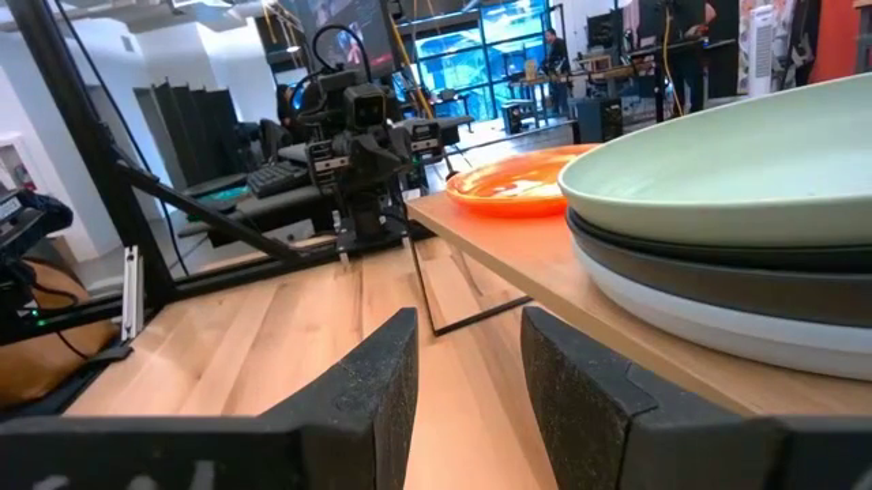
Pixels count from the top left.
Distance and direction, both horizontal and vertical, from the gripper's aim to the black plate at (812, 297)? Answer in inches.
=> 3 right; 0 up
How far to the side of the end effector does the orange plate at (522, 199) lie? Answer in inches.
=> 2 right
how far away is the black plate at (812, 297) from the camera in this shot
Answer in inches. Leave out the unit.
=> 4
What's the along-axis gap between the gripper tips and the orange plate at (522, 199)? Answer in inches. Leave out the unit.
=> 8
